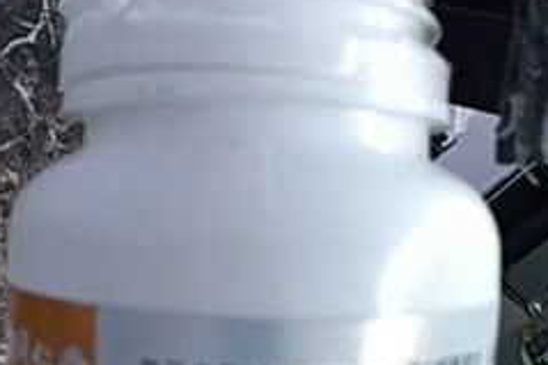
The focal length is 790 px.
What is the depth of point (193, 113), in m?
0.063
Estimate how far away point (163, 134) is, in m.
0.063
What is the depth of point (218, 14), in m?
0.063
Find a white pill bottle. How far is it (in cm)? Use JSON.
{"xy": [257, 285], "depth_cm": 5.6}
